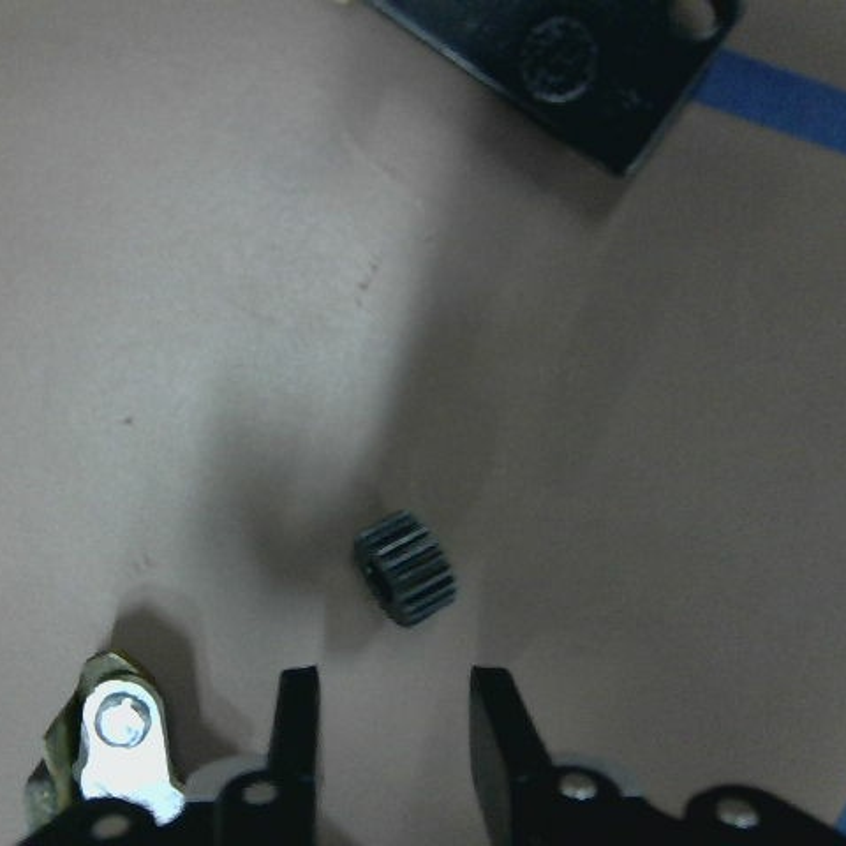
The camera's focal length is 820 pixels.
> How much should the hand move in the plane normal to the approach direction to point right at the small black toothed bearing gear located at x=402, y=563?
0.3 cm right and 2.7 cm up
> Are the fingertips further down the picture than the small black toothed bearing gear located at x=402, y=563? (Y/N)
Y
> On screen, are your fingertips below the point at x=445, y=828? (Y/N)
N
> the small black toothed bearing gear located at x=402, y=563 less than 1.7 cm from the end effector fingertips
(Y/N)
N
